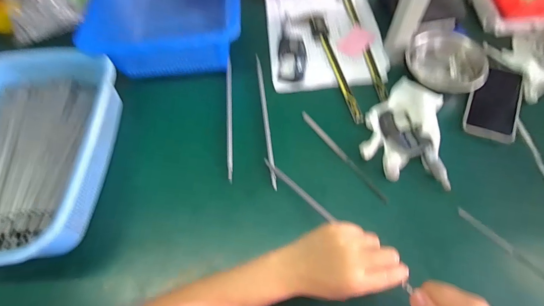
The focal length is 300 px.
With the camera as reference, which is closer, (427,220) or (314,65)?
(427,220)

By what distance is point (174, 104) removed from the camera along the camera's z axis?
54.6 centimetres

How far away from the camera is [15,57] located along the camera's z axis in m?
0.514

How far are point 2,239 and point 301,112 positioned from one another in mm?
472

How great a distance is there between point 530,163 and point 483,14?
0.317m

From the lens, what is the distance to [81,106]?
20.52 inches

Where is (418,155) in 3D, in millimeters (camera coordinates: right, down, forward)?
(228, 4, 469)

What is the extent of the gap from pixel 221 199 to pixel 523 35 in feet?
2.108

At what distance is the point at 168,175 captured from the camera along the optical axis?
19.48 inches

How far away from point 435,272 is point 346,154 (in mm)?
207

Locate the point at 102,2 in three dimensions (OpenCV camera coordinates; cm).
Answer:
(-32.0, -28.4, 57.0)

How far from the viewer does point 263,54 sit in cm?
59.2

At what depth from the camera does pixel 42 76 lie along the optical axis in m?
0.514

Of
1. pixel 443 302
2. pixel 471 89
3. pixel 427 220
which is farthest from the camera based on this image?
pixel 471 89

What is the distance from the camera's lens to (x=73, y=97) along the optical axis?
1.704ft

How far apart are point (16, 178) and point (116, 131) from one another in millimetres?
155

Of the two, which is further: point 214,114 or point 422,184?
point 214,114

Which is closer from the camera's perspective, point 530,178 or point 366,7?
point 530,178

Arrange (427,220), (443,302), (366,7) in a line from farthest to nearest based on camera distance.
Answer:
(366,7)
(427,220)
(443,302)

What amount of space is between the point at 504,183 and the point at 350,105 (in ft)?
0.904

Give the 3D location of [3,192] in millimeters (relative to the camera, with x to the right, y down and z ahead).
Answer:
(-390, 58, 438)

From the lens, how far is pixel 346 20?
2.052ft

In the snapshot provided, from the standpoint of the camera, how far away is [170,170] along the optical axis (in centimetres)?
49.9
